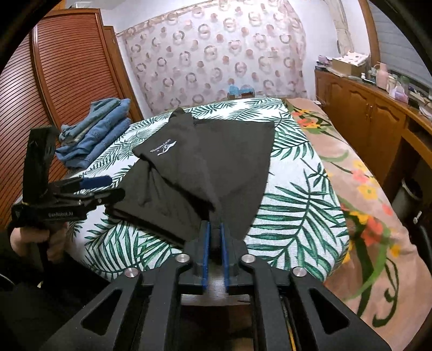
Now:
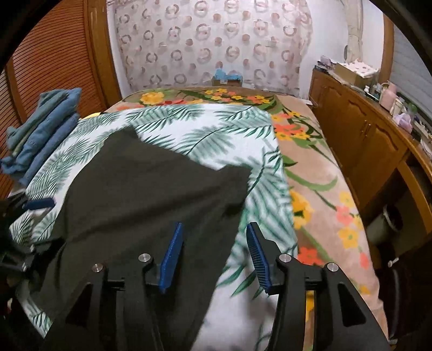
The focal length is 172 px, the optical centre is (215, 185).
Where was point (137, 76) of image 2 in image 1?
[157, 101]
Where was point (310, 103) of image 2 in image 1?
[319, 103]
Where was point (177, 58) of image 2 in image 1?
[192, 80]
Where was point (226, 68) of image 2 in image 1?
[238, 84]
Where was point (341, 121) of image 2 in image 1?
[348, 112]
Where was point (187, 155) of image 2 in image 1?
[235, 119]
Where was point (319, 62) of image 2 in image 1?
[317, 62]
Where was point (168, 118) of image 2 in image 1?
[212, 109]
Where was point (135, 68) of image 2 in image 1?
[154, 93]
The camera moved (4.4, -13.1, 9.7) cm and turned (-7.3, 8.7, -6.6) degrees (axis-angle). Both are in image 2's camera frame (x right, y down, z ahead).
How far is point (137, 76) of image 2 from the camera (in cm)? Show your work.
In image 1: (157, 101)
Lens distortion: too large to triangulate
Depth by eye ≈ 157.5 cm
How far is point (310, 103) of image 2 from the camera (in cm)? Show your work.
In image 1: (319, 103)
Lens distortion: too large to triangulate
Depth by eye ≈ 145.8 cm
